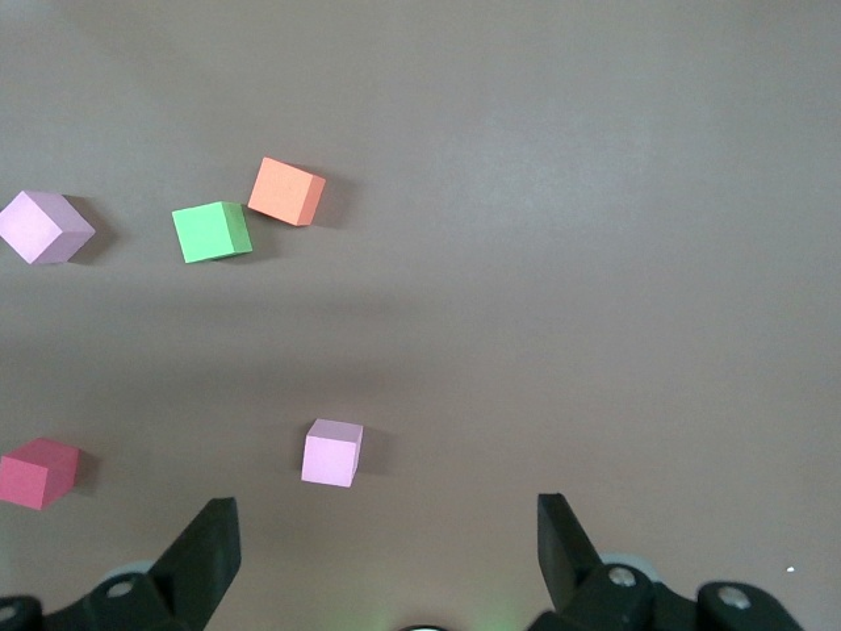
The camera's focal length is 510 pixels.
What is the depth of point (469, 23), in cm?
58.4
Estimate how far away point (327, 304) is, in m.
0.652
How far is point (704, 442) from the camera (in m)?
0.660
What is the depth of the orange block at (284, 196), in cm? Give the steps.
True size ≈ 5.9 cm
Edge pixels: (276, 217), (296, 168)
Size in the image = √((296 - 276)² + (217 - 168)²) = 53 px
Distance from the camera = focal length · true size / size in the image = 510 · 5.9 / 53 = 56.8 cm
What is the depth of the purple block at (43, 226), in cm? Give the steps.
True size ≈ 8.0 cm
Edge pixels: (18, 252), (67, 202)
Size in the image = √((67 - 18)² + (252 - 202)²) = 70 px
Distance from the camera = focal length · true size / size in the image = 510 · 8.0 / 70 = 58.3 cm
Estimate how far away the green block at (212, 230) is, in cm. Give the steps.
True size ≈ 7.7 cm
Edge pixels: (178, 238), (245, 224)
Size in the image = √((245 - 178)² + (238 - 224)²) = 68 px
Distance from the camera = focal length · true size / size in the image = 510 · 7.7 / 68 = 57.8 cm
